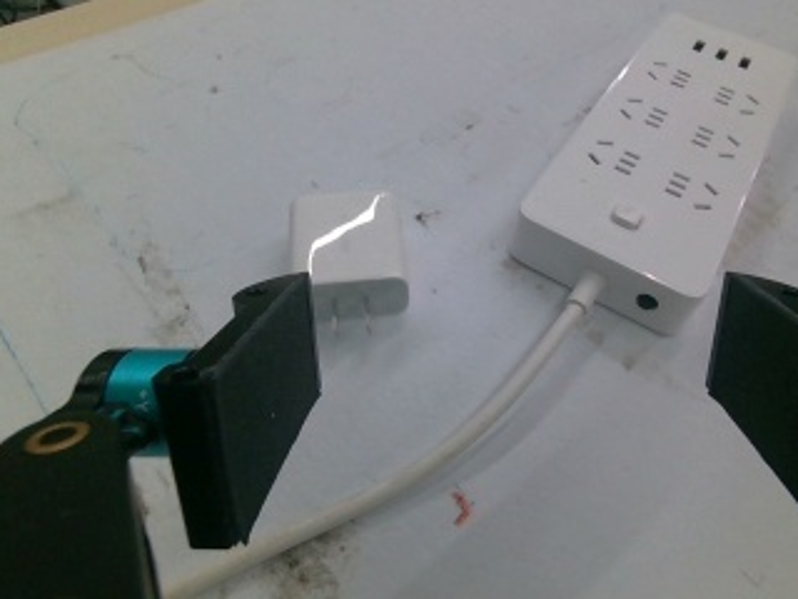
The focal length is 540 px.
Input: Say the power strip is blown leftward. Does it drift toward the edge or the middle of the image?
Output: The middle
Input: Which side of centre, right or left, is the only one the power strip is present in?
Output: Right
